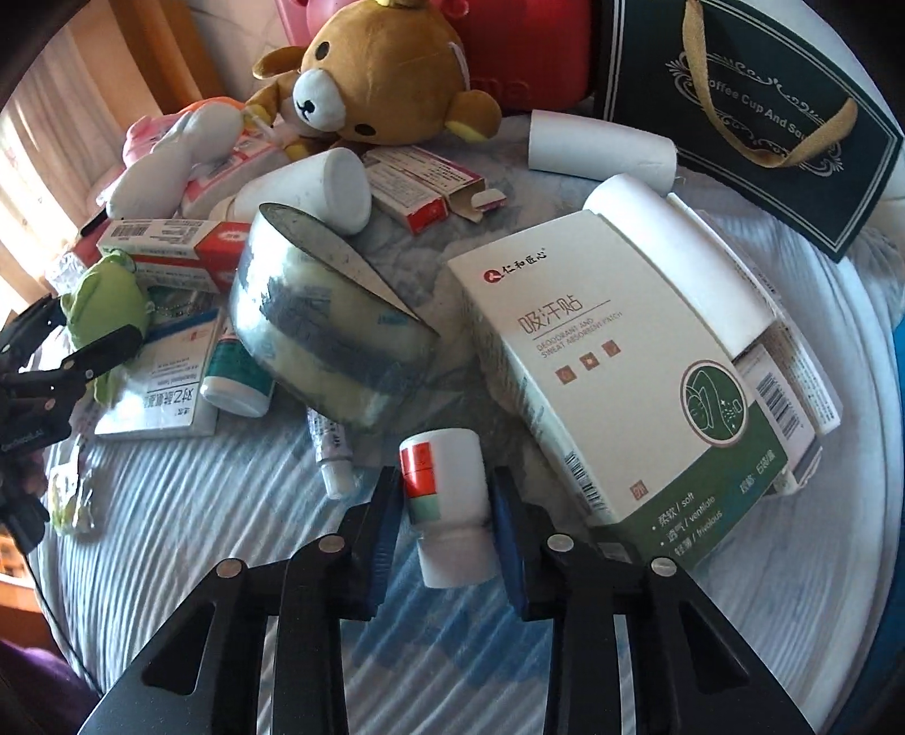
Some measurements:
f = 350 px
Which is farther away in this picture, the green-and-white patch box at [628, 384] or the striped cloth at [197, 537]?
the striped cloth

Can you estimate how wide the small white bottle at [446, 510] actually is? Measure in cm.
2.5 cm

When you look at this photo, can you tell me which of the two, the teal-labelled pill bottle at [236, 379] or the tape roll at [334, 328], is positioned farther away from the camera that took it?
the teal-labelled pill bottle

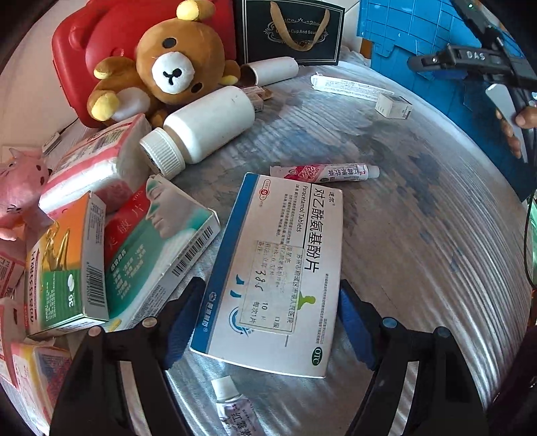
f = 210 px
Can you estimate how wide the paracetamol box at [279, 268] actually is? Measure in cm.
7.0 cm

